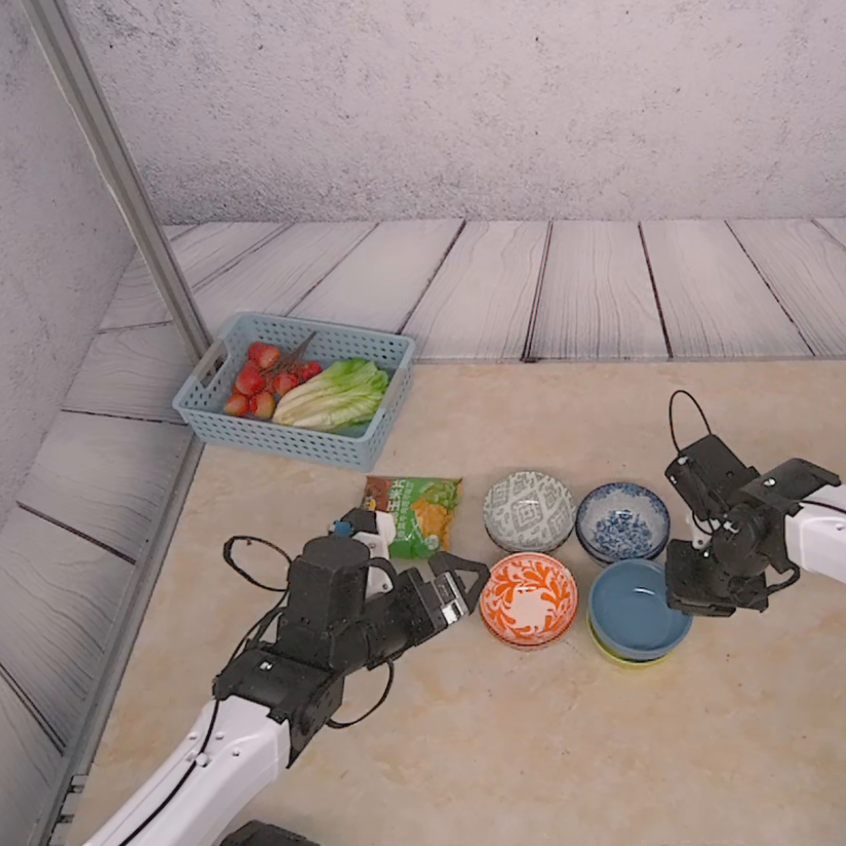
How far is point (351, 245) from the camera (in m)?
1.121
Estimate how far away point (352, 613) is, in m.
0.658
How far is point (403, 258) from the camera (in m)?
1.125
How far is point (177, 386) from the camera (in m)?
1.102
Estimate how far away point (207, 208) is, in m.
1.060
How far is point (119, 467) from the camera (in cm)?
101.4
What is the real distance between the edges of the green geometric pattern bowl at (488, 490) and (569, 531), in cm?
11.5
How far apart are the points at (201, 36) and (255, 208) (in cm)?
22.6
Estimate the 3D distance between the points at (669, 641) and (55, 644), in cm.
68.7
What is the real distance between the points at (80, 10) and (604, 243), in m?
0.683
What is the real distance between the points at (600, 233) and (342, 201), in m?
0.358
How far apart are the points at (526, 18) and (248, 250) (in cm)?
51.4
